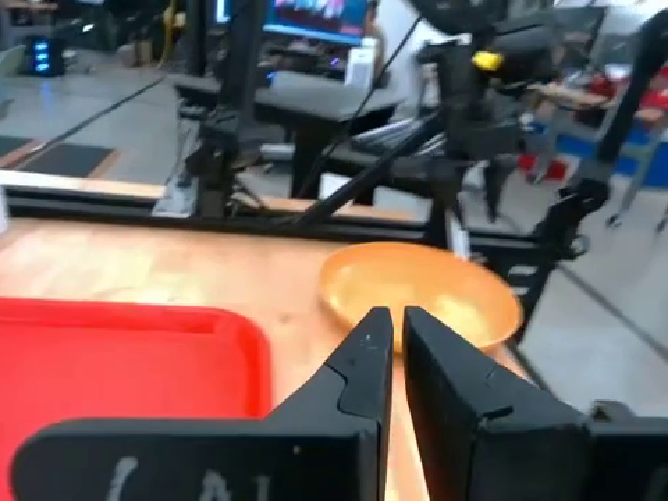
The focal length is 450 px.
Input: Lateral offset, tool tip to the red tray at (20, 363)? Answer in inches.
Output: 12 in left, approximately.
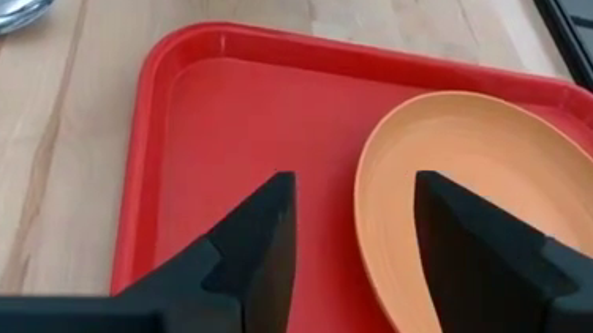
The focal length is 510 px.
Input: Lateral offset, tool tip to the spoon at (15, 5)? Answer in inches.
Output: 8 in left, approximately.
